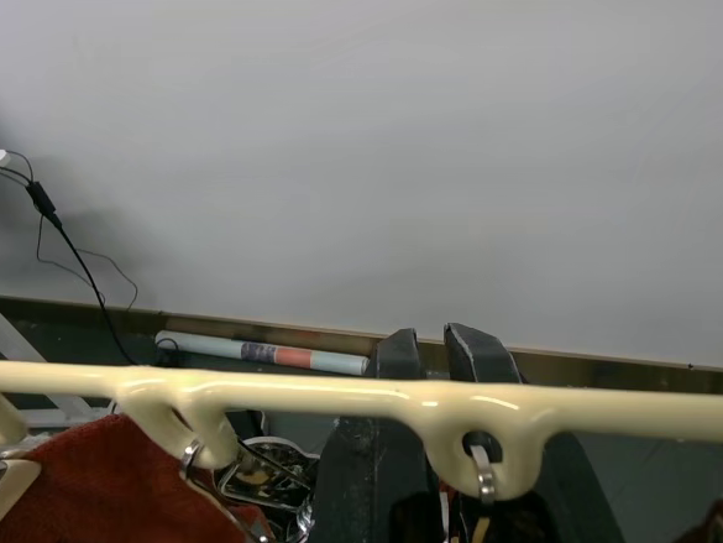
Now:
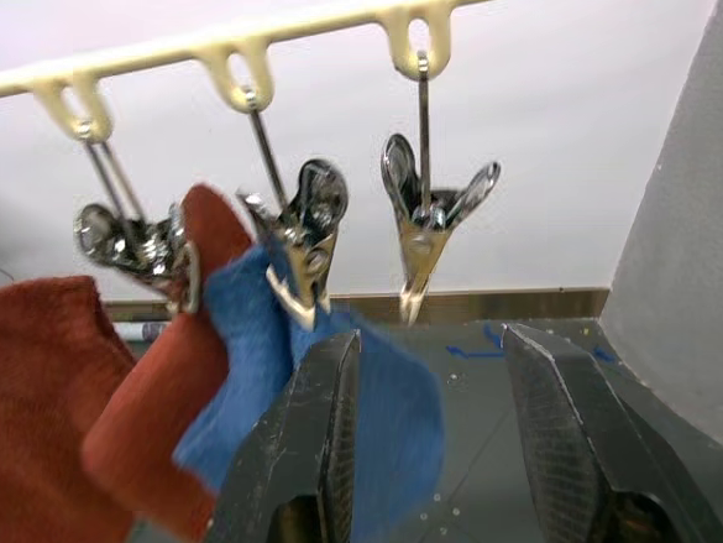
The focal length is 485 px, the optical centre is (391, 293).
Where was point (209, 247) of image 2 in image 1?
moved
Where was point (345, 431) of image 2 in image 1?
on the gripper
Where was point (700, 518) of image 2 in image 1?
on the gripper
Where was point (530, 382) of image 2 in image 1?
on the gripper
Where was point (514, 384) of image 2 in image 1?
on the gripper
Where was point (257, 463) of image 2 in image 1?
on the gripper
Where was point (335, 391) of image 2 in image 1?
on the gripper
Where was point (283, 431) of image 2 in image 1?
on the gripper
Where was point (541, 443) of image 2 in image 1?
on the gripper
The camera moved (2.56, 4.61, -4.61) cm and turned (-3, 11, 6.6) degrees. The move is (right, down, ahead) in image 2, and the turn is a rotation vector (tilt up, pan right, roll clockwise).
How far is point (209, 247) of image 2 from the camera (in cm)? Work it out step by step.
Match in image 1: it moved, so can't triangulate
Estimated depth ≈ 15.7 cm
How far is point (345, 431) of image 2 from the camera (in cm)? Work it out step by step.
Match in image 1: it moves with the camera, so can't triangulate
Estimated depth ≈ 7.6 cm
